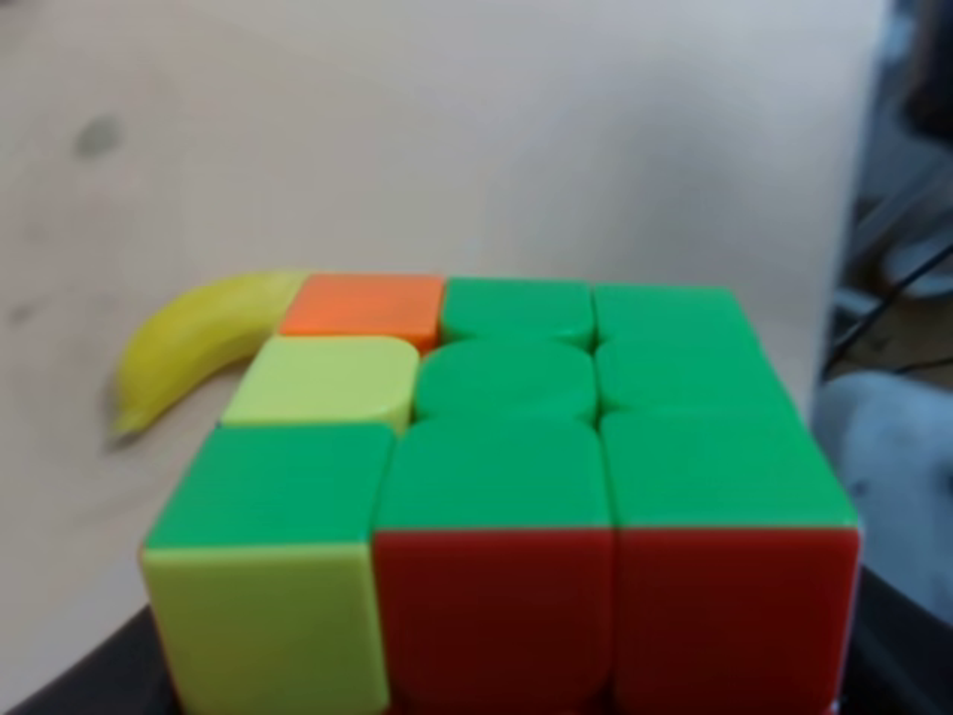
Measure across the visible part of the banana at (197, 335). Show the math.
True span ≈ 3.4 cm
Edge pixels: (173, 300), (220, 369)
Span in the image = √((220 − 173)² + (369 − 300)²) = 83 px
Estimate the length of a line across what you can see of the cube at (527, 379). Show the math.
True span ≈ 1.8 cm
Edge pixels: (419, 378), (595, 381)
Span in the image = √((595 − 419)² + (381 − 378)²) = 176 px
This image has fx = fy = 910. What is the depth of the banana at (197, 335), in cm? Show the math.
Depth = focal length × true span / span in the image = 910 × 3.4 / 83 = 37.3 cm
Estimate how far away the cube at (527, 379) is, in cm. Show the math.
Depth = focal length × true span / span in the image = 910 × 1.8 / 176 = 9.3 cm
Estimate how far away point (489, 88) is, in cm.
47.4
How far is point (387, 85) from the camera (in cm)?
46.4
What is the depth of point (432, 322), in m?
0.107
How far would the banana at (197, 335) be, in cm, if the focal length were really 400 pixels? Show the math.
Depth = focal length × true span / span in the image = 400 × 3.4 / 83 = 16.4 cm
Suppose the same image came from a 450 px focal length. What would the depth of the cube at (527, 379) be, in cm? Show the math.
Depth = focal length × true span / span in the image = 450 × 1.8 / 176 = 4.6 cm
